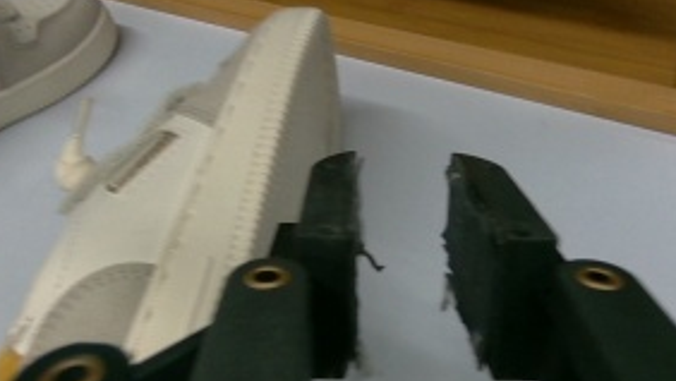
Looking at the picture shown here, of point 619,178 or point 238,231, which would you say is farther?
point 619,178

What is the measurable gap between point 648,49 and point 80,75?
0.29 meters

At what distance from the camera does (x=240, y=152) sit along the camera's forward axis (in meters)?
0.14

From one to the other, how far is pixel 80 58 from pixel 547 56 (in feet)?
0.79

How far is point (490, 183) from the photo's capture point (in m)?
0.09

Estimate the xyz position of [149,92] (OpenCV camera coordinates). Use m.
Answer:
(-0.099, -0.052, 0.275)

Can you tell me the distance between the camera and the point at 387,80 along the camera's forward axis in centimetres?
26.0

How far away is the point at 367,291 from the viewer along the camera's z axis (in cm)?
18.6

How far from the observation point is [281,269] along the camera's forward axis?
7.2 centimetres

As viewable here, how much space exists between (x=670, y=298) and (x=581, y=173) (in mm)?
58

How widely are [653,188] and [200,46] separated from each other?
0.24 metres

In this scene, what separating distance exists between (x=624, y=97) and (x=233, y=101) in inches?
6.71

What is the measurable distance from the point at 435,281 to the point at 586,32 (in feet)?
0.54

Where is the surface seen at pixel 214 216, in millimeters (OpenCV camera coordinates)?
(-31, 6, 133)

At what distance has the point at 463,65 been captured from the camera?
247 millimetres

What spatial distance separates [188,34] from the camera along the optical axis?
30.9 centimetres

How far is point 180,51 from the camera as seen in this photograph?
0.30 meters

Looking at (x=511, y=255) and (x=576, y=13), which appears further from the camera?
(x=576, y=13)

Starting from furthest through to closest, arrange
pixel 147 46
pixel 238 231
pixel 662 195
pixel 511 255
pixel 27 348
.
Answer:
pixel 147 46 → pixel 662 195 → pixel 238 231 → pixel 27 348 → pixel 511 255

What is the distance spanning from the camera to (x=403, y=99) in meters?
0.25

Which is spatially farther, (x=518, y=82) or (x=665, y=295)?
(x=518, y=82)

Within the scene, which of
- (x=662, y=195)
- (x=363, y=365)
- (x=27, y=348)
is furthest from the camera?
(x=662, y=195)

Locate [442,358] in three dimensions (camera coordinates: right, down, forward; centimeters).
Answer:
(3.3, 5.3, 16.7)
